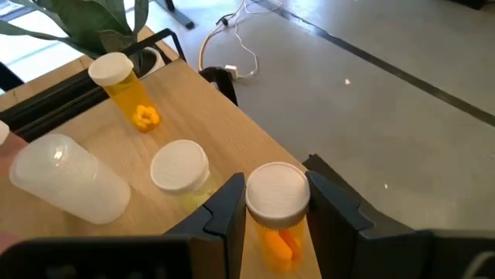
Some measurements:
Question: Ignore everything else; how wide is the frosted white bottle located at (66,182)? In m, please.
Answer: 0.036

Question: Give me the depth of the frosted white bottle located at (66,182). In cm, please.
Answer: 12.9

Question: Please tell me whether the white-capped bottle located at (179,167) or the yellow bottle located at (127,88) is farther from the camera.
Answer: yellow bottle

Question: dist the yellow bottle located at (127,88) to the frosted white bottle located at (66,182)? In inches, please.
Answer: 3.0

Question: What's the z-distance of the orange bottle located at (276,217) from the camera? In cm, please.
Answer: 8.6

